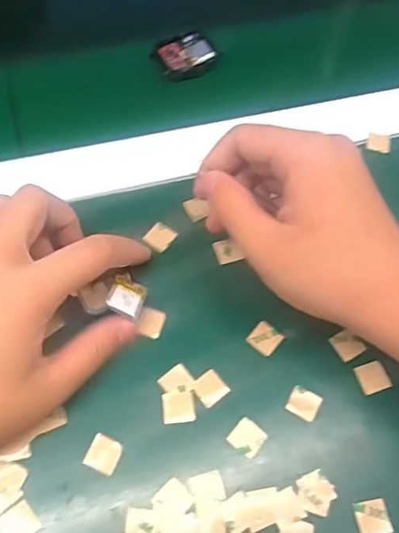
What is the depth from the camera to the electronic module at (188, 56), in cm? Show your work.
Edge pixels: (160, 65), (214, 47)
True span across the line of sight ≈ 4.3 cm
Span in the image = √((214 − 160)² + (65 − 47)²) = 57 px
Focal length ≈ 520 px
Depth = focal length × true span ÷ span in the image = 520 × 4.3 ÷ 57 = 39.2 cm
